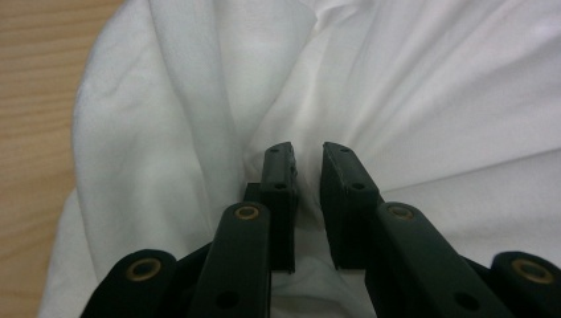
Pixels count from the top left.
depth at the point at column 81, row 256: 9.0 cm
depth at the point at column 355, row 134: 11.6 cm
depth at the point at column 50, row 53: 14.1 cm
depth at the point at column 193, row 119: 11.8 cm
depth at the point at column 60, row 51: 14.2 cm
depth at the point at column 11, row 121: 12.4 cm
